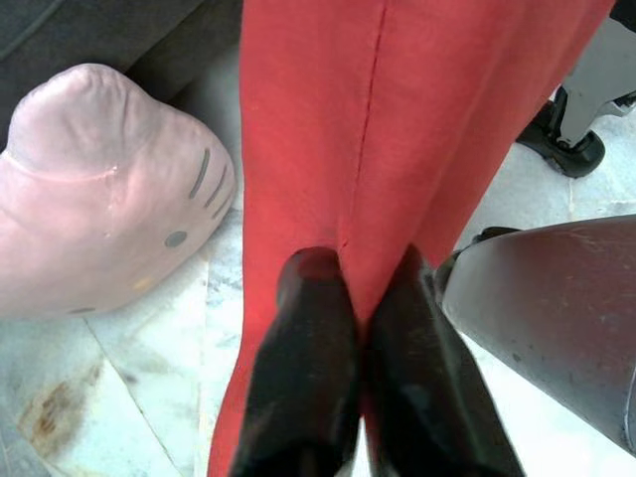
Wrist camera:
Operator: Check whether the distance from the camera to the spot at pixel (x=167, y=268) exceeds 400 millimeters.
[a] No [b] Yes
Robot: b
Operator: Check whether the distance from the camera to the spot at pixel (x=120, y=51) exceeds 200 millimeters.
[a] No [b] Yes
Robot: b
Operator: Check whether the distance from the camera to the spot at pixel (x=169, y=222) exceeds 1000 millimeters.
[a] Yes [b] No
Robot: b
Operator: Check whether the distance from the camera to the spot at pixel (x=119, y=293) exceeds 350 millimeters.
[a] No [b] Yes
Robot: b
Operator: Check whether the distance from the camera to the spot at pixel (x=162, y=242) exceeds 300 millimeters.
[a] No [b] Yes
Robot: b
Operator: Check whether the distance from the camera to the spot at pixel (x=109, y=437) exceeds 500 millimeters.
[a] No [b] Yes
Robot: b
